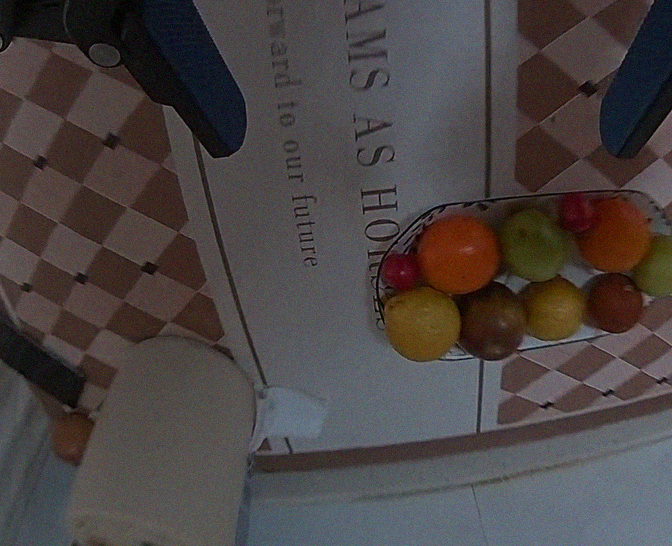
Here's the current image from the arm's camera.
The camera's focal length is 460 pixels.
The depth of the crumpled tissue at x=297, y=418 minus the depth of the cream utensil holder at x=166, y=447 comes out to 145 millimetres.
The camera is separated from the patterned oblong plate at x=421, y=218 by 345 millimetres.
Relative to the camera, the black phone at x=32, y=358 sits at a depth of 463 millimetres.
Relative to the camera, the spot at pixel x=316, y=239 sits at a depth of 388 millimetres.
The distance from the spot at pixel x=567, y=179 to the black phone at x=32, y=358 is 597 millimetres.
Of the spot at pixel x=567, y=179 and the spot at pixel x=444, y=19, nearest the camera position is the spot at pixel x=444, y=19.
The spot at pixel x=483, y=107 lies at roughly 324 millimetres from the camera.
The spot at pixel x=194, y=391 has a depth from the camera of 399 millimetres.
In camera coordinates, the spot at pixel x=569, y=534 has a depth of 411 millimetres.
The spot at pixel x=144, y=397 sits 377 millimetres from the camera.
